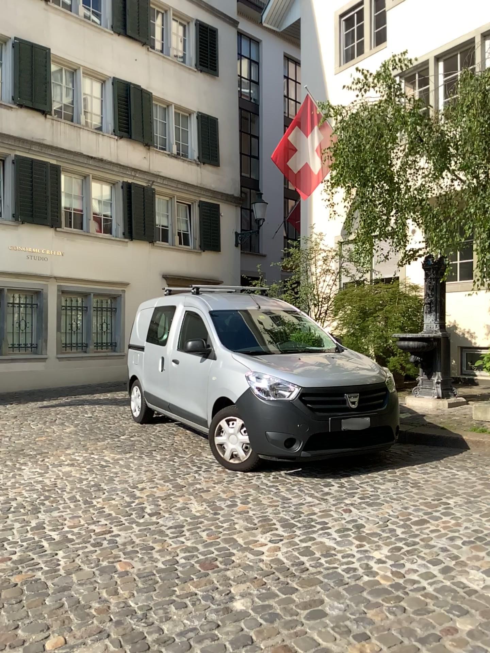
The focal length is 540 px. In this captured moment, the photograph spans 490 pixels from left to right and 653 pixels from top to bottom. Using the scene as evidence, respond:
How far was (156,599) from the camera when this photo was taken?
269cm

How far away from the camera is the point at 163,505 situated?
13.1ft

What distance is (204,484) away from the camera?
4480 mm

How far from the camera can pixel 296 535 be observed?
11.1ft

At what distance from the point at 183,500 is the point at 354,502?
127 centimetres

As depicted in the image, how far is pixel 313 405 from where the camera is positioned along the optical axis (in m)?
4.89

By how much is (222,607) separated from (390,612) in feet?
2.58

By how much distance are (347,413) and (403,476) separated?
750 mm

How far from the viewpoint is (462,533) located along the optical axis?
334 cm

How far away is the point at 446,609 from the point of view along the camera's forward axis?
2500 mm

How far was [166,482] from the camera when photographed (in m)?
4.55

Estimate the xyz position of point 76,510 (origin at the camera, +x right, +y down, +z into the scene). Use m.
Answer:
(-1.21, 1.32, 3.86)

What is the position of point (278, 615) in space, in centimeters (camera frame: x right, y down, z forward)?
(15, 134, 251)

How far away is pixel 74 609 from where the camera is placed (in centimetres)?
261

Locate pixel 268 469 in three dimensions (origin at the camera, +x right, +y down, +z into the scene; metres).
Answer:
(0.20, 1.31, 4.91)
